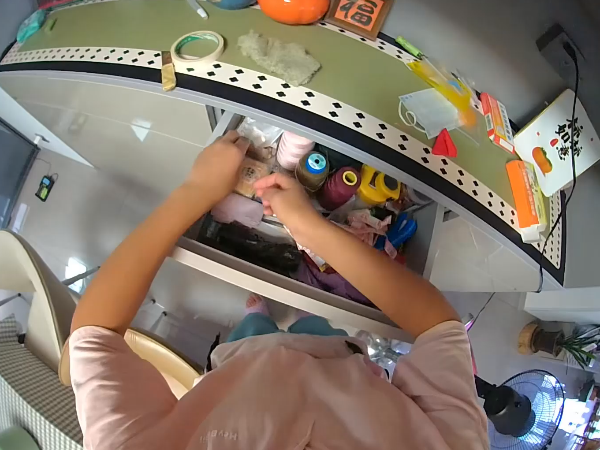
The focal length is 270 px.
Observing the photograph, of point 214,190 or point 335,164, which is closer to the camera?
point 214,190

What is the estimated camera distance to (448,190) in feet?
1.327

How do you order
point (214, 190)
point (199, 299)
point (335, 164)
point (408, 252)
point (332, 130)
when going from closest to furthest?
point (214, 190)
point (332, 130)
point (335, 164)
point (408, 252)
point (199, 299)

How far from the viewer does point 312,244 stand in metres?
0.337

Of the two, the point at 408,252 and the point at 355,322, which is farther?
the point at 408,252

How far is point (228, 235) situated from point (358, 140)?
0.851 feet

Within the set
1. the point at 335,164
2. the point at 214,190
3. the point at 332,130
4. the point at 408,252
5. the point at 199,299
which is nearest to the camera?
the point at 214,190

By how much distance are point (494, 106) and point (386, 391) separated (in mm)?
610

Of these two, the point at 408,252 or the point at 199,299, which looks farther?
the point at 199,299

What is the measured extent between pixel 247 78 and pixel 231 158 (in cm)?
15.3

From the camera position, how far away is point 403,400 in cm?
22.7

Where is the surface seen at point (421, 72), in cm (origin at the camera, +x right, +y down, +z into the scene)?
(24.6, -30.5, 43.9)

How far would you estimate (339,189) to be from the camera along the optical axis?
42.3 cm

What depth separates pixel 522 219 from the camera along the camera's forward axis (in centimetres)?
41.3

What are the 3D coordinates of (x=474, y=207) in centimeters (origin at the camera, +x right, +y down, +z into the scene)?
(31.1, -3.5, 40.8)

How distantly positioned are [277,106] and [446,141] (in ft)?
0.944

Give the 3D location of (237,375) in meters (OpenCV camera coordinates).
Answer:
(-0.077, 0.189, 0.296)

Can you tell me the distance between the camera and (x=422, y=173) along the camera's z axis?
0.402 meters

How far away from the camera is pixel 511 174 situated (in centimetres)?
42.4

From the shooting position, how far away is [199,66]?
0.371 m

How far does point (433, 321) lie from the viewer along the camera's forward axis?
0.963ft

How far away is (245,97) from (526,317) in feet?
7.791

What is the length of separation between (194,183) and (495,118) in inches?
23.69
